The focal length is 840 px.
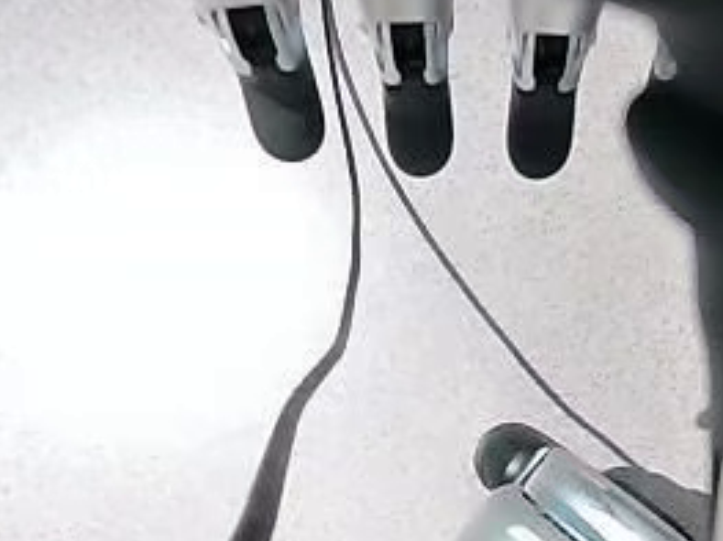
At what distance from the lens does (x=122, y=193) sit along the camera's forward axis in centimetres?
72.6

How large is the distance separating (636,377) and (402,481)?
0.207 m

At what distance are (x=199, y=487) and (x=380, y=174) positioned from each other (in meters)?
0.291

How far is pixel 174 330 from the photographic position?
0.696 m

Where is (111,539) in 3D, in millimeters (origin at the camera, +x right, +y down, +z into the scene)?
(-194, 212, 666)

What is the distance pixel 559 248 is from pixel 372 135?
0.178m

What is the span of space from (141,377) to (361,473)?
191mm

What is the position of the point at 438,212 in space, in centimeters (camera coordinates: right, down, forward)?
(6.6, -4.8, 70.3)

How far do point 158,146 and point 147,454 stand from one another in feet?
0.818

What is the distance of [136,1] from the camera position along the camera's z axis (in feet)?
2.487

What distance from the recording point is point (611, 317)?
2.172 feet

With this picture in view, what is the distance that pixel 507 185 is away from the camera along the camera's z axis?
0.695 m

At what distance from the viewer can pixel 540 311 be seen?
671mm

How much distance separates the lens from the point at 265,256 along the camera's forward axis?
27.59 inches

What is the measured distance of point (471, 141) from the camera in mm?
711

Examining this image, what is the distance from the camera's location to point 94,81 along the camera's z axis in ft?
2.455

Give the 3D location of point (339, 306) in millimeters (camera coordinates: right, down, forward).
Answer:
(-16, 28, 683)
